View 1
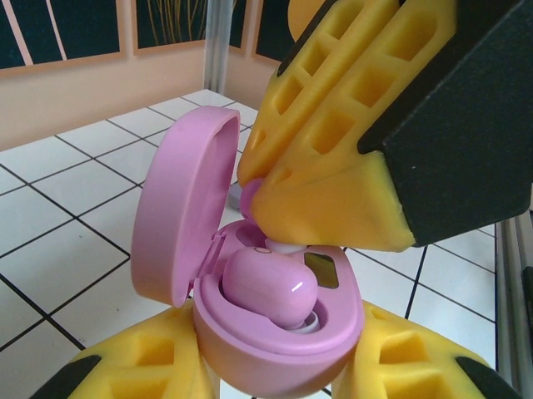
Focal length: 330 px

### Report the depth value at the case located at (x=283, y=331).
I'd say 0.063 meters.

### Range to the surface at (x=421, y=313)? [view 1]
Approximately 0.391 meters.

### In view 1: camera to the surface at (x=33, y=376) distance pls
About 0.268 meters from the camera.

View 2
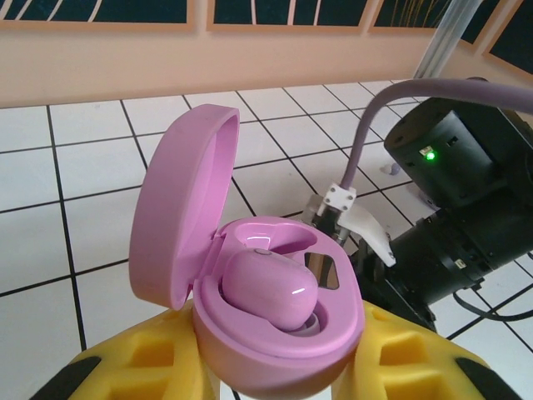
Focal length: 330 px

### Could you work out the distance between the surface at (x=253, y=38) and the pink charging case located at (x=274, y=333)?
Around 0.582 meters, point to point.

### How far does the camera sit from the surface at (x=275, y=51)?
Looks like 0.599 meters.

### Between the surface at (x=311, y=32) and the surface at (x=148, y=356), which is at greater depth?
My answer is the surface at (x=311, y=32).

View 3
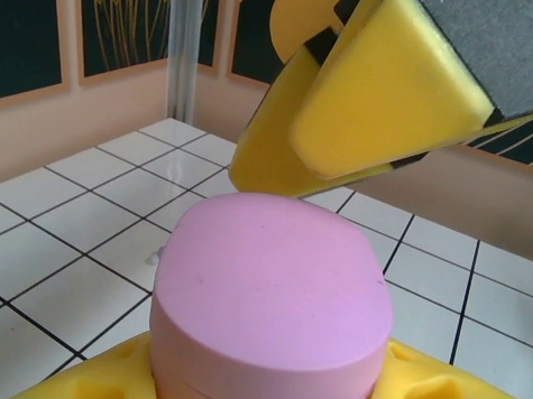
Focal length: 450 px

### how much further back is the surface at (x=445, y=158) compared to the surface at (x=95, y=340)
0.315 meters more distance.

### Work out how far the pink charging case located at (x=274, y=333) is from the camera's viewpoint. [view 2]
Close to 0.067 meters.

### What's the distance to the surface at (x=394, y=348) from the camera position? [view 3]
The depth is 0.080 meters.

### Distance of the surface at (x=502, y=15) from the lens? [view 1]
It's 0.051 meters away.

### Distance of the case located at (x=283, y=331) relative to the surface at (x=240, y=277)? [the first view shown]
Roughly 0.014 meters.

